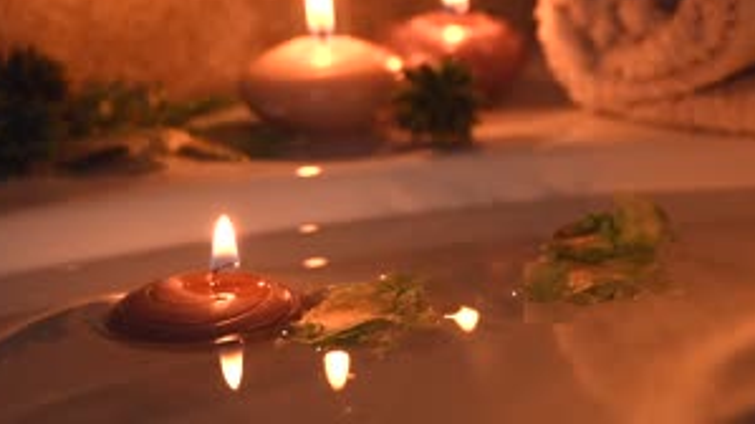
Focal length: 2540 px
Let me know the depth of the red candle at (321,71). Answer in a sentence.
That's 77.2 centimeters.
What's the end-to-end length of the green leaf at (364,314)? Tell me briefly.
close to 3.7 centimeters
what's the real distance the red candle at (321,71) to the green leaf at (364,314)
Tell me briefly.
About 13.2 centimeters apart.
